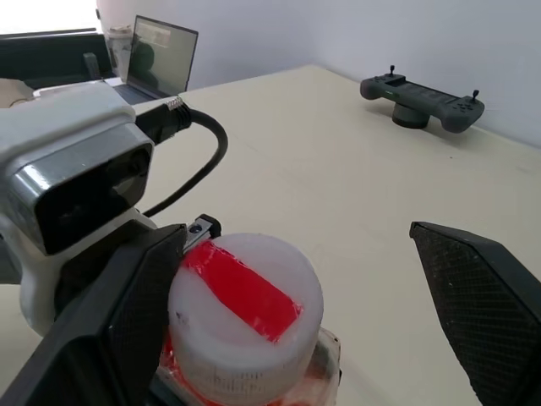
distance camera to point [161, 258]	8.1 cm.
far object point [269, 170] vs point [252, 244]	Point [269, 170].
front-most of point [237, 265], point [143, 302]	Point [143, 302].
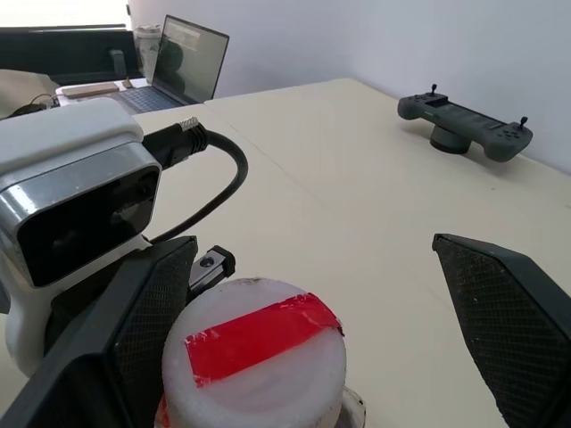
distance camera to point [166, 79]	105.7 cm.
far object point [462, 135] vs point [370, 230]	Point [462, 135].
front-most of point [128, 134], point [225, 356]	Point [225, 356].
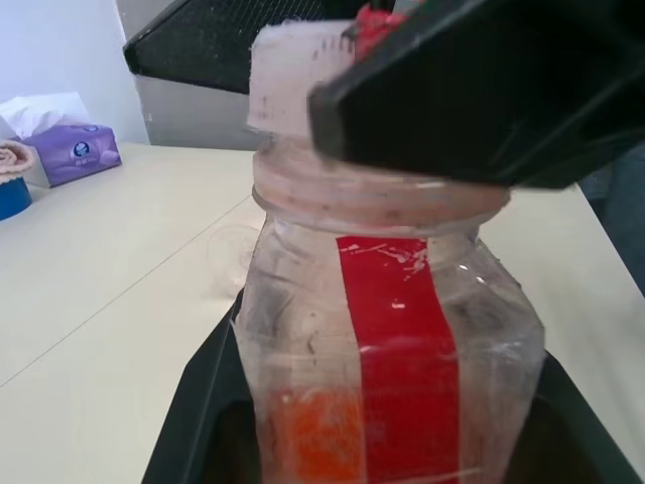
distance camera to point [85, 158]	58.6 cm.
far object point [569, 340] vs point [128, 166]	Point [128, 166].
front-most of point [256, 401], point [27, 146]	Point [256, 401].
